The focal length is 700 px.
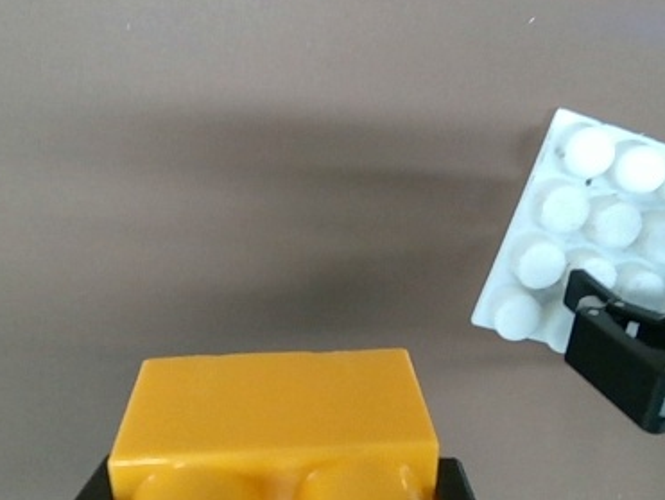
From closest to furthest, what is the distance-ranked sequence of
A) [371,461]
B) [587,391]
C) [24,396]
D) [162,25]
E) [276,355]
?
[371,461] → [276,355] → [162,25] → [24,396] → [587,391]

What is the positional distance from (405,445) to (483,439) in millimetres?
318

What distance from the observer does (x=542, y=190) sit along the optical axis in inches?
14.31

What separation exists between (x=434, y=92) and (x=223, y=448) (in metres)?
0.259

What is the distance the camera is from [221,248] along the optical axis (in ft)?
1.202

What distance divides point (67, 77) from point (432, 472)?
271 millimetres

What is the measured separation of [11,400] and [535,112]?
32.3 cm

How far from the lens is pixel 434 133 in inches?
14.12

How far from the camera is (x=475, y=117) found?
358mm

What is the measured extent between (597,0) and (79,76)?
25.8 centimetres

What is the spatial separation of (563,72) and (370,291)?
6.06 inches

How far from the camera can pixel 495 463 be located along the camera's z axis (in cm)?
43.9

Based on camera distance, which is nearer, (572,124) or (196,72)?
(196,72)

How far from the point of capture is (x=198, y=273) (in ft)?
1.213

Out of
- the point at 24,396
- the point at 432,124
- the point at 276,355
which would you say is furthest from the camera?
the point at 24,396

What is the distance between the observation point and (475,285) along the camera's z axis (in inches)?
15.48

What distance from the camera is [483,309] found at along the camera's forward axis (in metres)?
0.391

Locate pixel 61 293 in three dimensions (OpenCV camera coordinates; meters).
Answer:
(-0.142, 0.022, 0.364)

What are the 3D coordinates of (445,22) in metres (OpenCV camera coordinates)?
(0.056, -0.113, 0.339)

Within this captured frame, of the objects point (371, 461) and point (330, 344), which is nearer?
point (371, 461)

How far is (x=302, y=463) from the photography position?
0.436ft

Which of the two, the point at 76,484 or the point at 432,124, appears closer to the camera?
the point at 432,124

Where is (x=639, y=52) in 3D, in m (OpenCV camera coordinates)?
(0.159, -0.102, 0.356)
